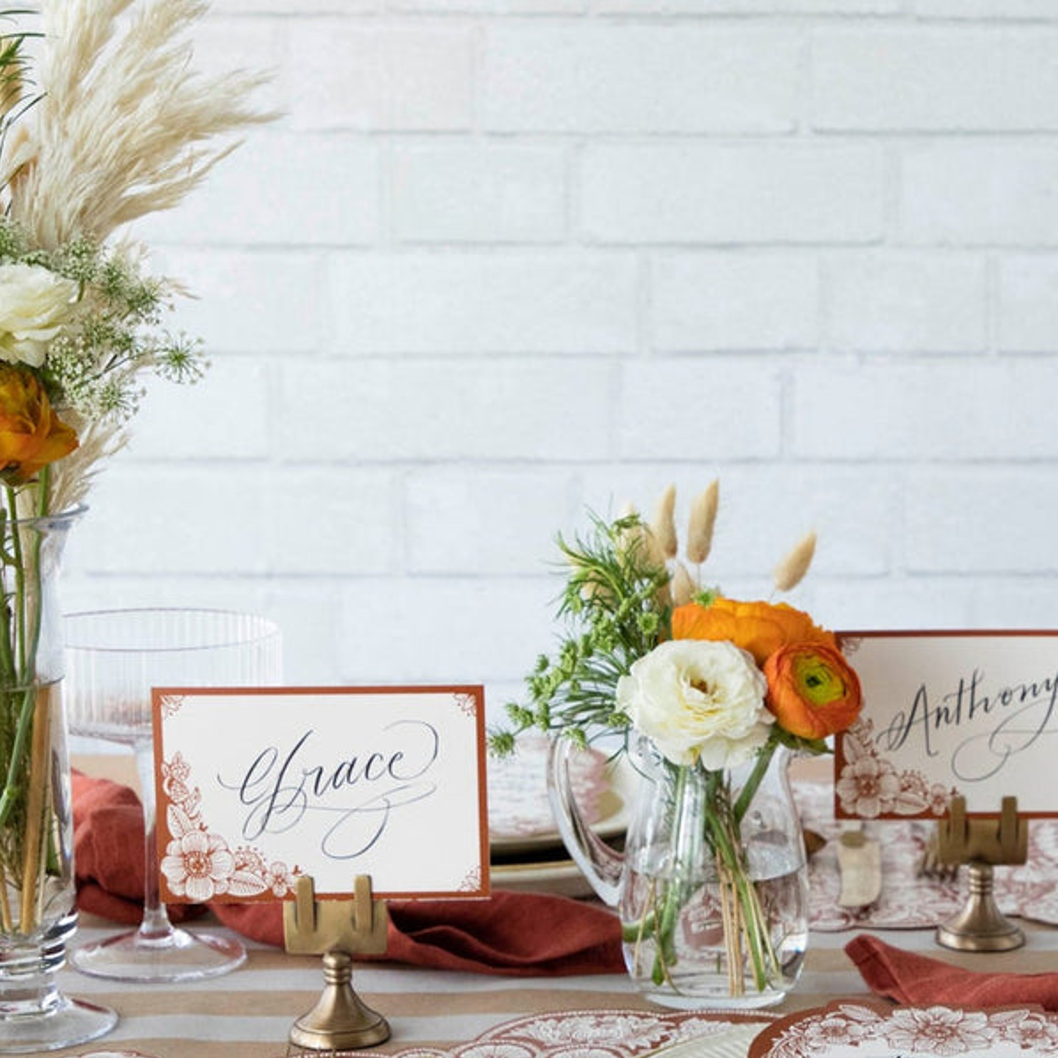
- So how long's the clear stemmed glass at (130, 722)? Use cm. A rough figure will do. Leave out the unit.
= 15
- how wide would u say the flower arrangement at (689, 715) is
Use cm. A rough figure will do. Leave out the unit.
= 13
- What's the grasp width for the clear stemmed glass at (130, 722)? Use cm. A rough figure will do. Leave out the unit.
= 8
- How much does the place card with floral border at (321, 793) measure along its longest side? Use cm. A rough figure will do. Leave out the unit.
= 12
